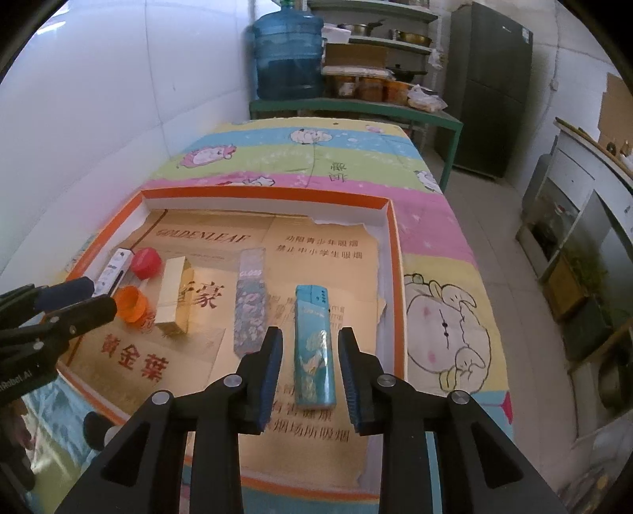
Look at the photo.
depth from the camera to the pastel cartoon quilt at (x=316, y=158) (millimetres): 352
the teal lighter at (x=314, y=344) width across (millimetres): 22
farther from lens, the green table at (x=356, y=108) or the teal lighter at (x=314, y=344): green table
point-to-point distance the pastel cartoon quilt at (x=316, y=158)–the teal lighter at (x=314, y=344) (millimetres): 304
